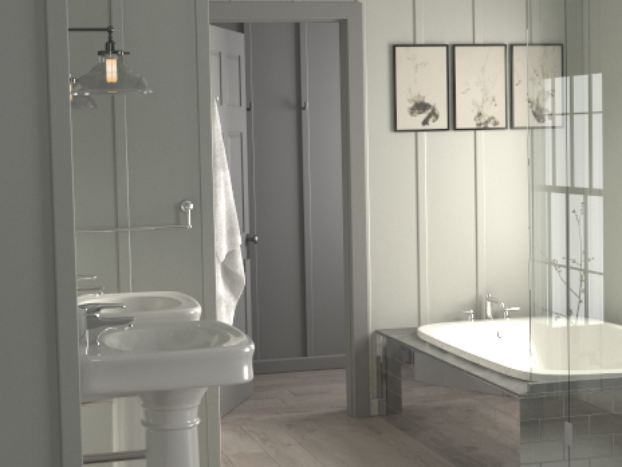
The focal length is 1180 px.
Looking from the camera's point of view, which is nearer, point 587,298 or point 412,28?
point 587,298

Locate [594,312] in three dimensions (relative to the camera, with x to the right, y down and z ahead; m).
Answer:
(1.01, 0.28, 4.28)

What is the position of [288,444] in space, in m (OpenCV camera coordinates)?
(-0.11, 1.03, 5.82)

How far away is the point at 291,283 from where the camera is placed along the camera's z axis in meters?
7.59

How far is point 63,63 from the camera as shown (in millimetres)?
3077

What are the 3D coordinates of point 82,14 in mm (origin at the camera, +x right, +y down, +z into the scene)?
(-939, -901, 4815)

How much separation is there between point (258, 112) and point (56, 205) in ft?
14.5

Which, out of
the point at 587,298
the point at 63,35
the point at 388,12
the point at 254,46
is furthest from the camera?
the point at 254,46

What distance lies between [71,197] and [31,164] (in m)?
0.14

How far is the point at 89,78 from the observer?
3155 millimetres

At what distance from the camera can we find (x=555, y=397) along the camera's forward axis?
459cm

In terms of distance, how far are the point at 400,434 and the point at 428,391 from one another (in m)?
0.42

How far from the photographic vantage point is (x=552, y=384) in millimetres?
4603

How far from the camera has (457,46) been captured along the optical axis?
6374 mm

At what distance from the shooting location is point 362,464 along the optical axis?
5.45m

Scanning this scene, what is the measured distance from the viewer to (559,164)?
4472mm

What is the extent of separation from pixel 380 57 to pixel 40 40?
3.41 metres

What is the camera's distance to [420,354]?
5.77m

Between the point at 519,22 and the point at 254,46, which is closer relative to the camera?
the point at 519,22

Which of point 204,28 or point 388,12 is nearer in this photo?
point 204,28

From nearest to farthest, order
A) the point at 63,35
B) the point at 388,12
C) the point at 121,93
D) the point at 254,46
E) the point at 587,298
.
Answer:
the point at 63,35
the point at 121,93
the point at 587,298
the point at 388,12
the point at 254,46

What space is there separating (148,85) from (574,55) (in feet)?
5.92

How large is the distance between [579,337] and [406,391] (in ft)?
5.61
